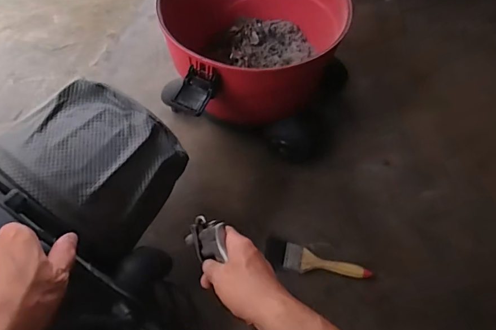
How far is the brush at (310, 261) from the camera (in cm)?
71.9
